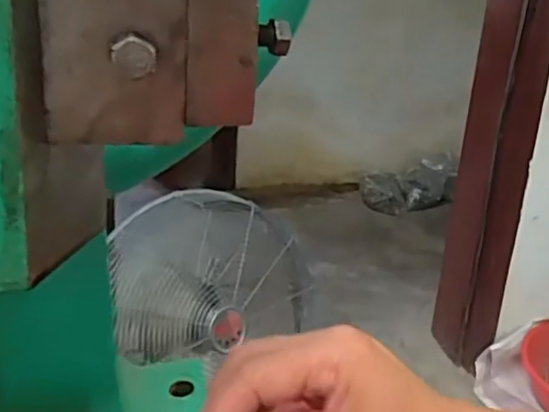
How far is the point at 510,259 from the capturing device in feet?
5.437

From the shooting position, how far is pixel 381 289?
6.920 ft

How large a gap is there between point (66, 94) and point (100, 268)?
0.587 ft

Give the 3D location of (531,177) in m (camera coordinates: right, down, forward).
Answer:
(0.655, -0.069, 1.537)

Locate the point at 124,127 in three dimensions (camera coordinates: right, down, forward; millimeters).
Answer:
(-43, -24, 201)

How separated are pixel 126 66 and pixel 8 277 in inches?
2.75

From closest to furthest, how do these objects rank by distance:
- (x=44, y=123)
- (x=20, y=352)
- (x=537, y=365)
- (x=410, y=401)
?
(x=44, y=123)
(x=410, y=401)
(x=20, y=352)
(x=537, y=365)

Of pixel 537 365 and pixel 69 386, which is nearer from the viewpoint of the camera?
pixel 69 386

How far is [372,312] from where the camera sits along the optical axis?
1961 mm

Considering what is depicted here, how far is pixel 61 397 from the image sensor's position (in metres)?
0.362

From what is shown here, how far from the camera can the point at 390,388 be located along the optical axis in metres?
0.272

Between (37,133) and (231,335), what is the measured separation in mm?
1068

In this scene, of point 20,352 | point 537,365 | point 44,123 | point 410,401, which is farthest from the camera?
point 537,365

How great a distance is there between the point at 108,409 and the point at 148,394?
0.122 feet

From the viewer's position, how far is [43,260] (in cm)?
21.0

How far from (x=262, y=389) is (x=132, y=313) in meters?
0.885

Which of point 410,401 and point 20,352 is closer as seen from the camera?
point 410,401

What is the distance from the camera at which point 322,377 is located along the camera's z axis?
0.270 meters

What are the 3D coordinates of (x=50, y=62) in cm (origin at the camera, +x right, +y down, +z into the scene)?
(-6.0, -4.0, 19.0)

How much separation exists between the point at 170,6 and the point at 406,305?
1.920 m

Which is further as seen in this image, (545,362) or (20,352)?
(545,362)

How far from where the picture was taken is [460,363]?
1760mm

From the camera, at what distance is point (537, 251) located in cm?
166.0
